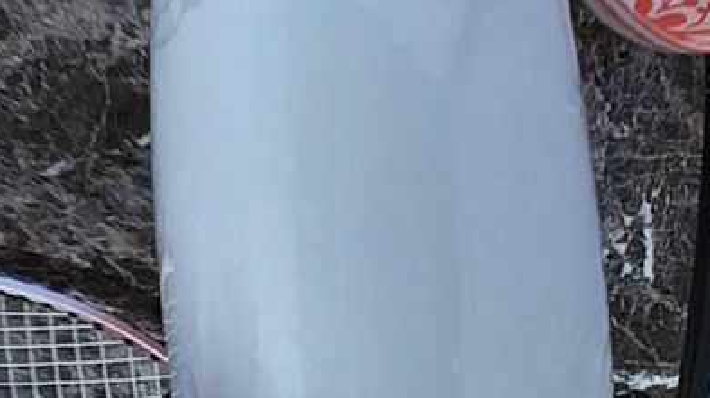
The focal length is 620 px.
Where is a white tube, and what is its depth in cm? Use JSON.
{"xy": [388, 321], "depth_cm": 6.1}
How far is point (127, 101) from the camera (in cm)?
22.0
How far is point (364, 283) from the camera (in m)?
0.061
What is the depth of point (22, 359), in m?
0.189
